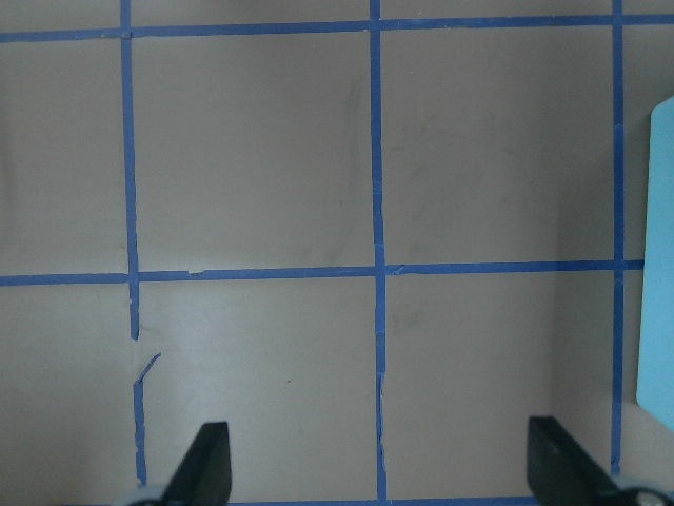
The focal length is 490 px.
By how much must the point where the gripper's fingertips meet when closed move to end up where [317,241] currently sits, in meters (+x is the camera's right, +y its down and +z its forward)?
(-0.037, -0.068, 0.324)

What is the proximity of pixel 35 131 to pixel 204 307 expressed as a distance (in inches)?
9.46

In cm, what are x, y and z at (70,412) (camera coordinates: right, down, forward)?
(-27.9, 16.6, 49.4)

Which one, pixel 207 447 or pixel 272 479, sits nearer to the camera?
pixel 207 447

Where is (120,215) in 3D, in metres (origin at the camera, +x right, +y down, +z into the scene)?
(-0.221, -0.034, 0.483)

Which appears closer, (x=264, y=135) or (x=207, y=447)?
(x=207, y=447)

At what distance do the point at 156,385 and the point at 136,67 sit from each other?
0.315m

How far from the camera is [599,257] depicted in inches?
19.05

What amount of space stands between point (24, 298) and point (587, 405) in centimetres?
57.8

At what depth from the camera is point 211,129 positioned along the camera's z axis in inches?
18.80

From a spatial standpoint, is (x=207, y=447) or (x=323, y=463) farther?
(x=323, y=463)

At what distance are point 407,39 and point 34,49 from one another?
1.195ft

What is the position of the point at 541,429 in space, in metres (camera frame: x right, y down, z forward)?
(0.056, 0.050, 0.136)

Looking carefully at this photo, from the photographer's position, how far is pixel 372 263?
0.485 meters

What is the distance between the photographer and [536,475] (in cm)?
13.9

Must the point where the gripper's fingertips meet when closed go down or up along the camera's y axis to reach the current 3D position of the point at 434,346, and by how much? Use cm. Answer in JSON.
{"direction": "down", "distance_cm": 3.7}

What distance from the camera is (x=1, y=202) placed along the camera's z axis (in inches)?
18.98

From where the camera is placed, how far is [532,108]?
1.560 ft

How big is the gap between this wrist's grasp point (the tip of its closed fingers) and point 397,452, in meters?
0.369

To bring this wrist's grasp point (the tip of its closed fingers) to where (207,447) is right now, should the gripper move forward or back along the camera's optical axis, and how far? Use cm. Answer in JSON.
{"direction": "back", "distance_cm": 3.2}

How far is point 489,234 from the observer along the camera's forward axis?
48.3 centimetres

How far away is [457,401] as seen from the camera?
493 mm

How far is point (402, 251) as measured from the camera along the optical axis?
484 millimetres

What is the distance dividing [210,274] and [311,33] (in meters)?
0.256

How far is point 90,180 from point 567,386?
0.520 metres
